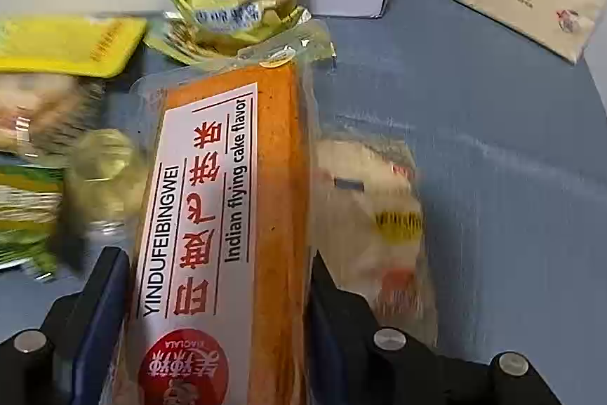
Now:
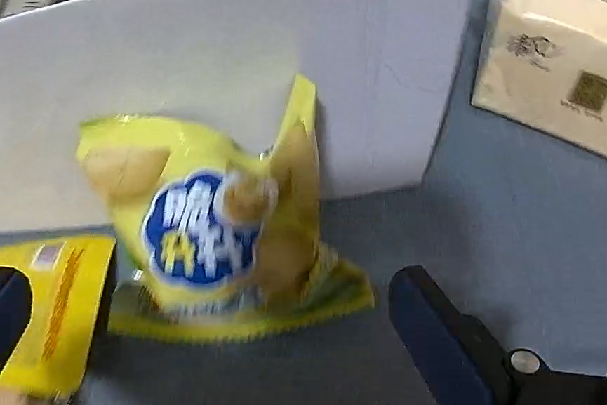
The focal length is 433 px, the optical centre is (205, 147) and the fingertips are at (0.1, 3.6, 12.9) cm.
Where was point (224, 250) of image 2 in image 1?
out of view
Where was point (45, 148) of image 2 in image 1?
out of view
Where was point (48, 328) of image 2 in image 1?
[97, 47]
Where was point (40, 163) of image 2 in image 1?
out of view
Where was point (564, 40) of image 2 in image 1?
out of view
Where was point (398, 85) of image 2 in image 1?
out of view
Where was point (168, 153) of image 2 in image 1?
out of view
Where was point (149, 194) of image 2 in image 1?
out of view
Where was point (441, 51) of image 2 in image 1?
out of view
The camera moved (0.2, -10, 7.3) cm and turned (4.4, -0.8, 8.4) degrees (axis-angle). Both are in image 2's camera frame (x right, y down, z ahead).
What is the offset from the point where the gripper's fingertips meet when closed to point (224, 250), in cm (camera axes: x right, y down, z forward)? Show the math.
In image 1: out of view, so can't triangulate
Estimated depth ≈ 12.3 cm
Right of the camera = (x - centre x) * depth / focal length = (224 - 205) * 12.3 / 433 = 0.5 cm
Down from the camera = (y - centre y) * depth / focal length = (250 - 147) * 12.3 / 433 = 2.9 cm
From the fingertips = (right, down, depth) - fingertips = (0.5, 2.9, 12.3) - (0.1, 3.6, 12.9) = (0.4, -0.7, -0.6) cm
Would the fingertips close on that exact spot? yes
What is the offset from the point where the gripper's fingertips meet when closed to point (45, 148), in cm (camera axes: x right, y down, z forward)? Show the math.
In image 1: out of view, so can't triangulate
Estimated depth ≈ 16.7 cm
Right of the camera ≈ -6.5 cm
Down from the camera ≈ 0.0 cm
From the fingertips = (right, down, depth) - fingertips = (-6.5, 0.0, 16.7) - (0.1, 3.6, 12.9) = (-6.6, -3.6, 3.8) cm
Would the fingertips close on that exact spot? no
